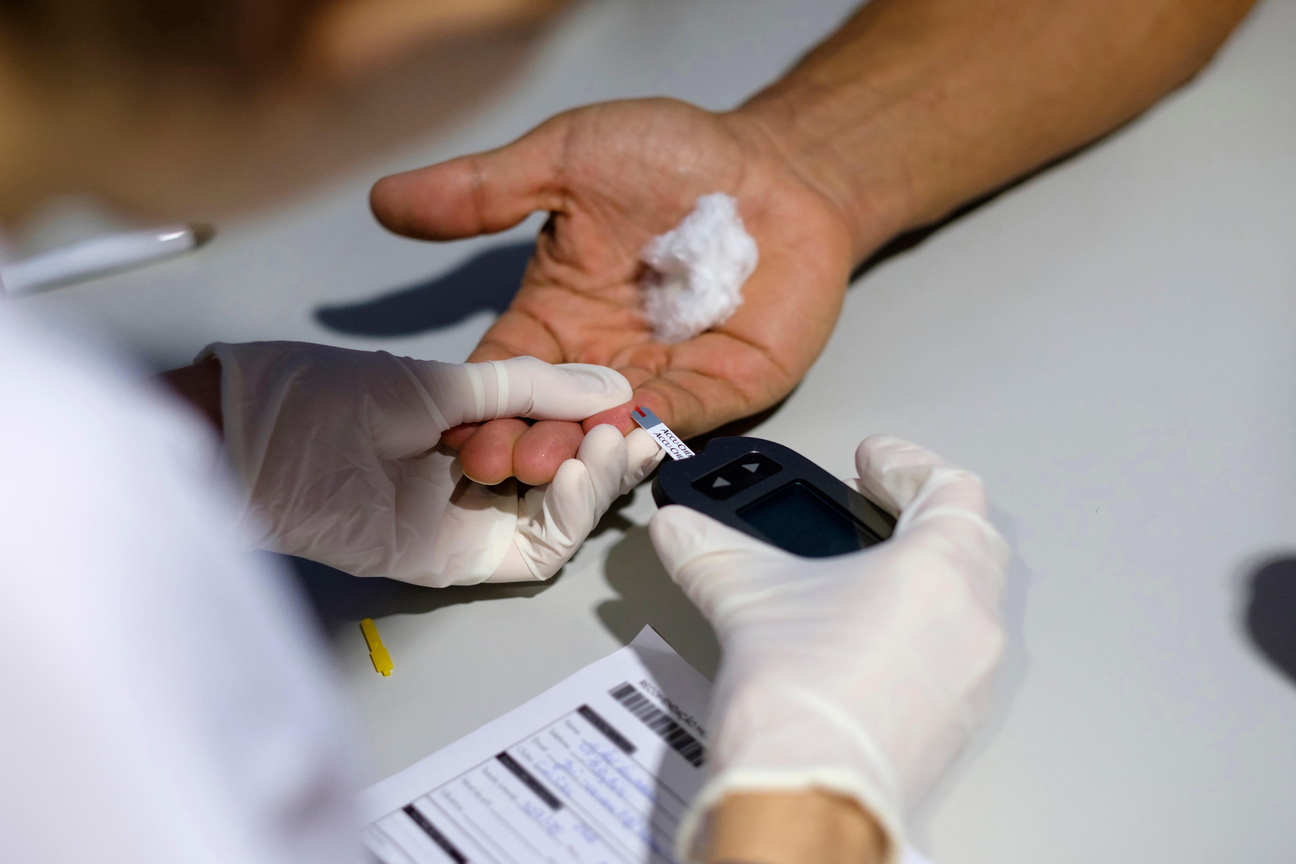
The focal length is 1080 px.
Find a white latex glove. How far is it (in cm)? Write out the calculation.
Position in the image: (398, 470)
Edge pixels: (227, 435), (631, 486)
Size in the image = sqrt((631 - 227)^2 + (486 - 435)^2) = 407 px
Real size ≈ 11.4 cm
Depth = focal length * real size / size in the image = 1080 * 11.4 / 407 = 30.3 cm
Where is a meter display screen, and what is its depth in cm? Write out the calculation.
Position in the image: (806, 522)
Edge pixels: (739, 509), (879, 541)
Size in the image = sqrt((879 - 739)^2 + (541 - 509)^2) = 144 px
Real size ≈ 3.8 cm
Depth = focal length * real size / size in the image = 1080 * 3.8 / 144 = 28.5 cm
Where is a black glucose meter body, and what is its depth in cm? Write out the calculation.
Position in the image: (769, 494)
Edge pixels: (634, 413), (888, 535)
Size in the image = sqrt((888 - 634)^2 + (535 - 413)^2) = 282 px
Real size ≈ 7.7 cm
Depth = focal length * real size / size in the image = 1080 * 7.7 / 282 = 29.5 cm
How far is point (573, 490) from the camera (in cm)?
29.8
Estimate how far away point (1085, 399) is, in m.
0.353
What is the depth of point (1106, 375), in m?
0.360
